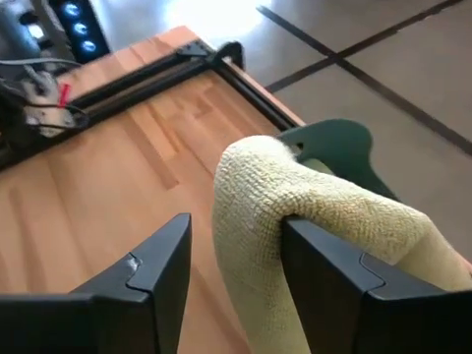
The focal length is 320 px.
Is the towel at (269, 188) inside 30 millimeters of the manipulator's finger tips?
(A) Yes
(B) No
(A) Yes
